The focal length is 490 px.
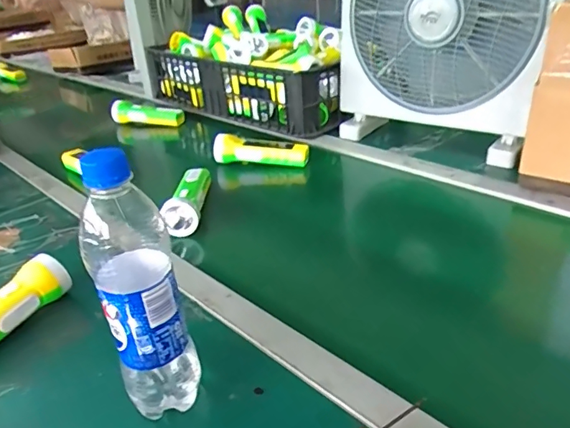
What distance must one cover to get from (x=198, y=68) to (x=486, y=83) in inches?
26.06

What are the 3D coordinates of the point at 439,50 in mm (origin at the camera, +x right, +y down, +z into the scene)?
(264, -280, 833)

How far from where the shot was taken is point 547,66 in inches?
25.27

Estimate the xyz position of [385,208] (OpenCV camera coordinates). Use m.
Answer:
(0.215, -0.011, 1.039)

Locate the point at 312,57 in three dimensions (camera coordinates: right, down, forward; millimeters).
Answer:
(56, -315, 978)

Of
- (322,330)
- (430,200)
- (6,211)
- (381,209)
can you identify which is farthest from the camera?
(322,330)

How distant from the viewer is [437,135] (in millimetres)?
979

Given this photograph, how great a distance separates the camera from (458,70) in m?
0.84

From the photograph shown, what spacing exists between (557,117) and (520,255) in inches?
9.57

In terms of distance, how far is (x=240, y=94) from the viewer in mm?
1085

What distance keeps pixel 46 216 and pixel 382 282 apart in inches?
27.56

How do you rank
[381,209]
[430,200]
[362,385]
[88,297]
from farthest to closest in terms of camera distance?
1. [381,209]
2. [430,200]
3. [88,297]
4. [362,385]

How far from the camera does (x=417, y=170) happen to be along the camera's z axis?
0.82 meters

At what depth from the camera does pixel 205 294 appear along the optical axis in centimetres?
56.4

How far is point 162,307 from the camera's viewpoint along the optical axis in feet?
1.22

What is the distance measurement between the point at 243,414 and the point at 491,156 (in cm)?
61.9

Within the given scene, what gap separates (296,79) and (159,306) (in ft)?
2.17

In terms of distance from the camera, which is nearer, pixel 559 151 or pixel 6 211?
pixel 559 151

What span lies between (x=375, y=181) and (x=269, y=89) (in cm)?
29.4

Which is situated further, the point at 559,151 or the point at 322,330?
the point at 322,330

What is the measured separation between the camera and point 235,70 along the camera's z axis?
1.05 meters

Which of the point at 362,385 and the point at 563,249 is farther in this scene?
the point at 563,249

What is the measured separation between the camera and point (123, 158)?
32.7cm
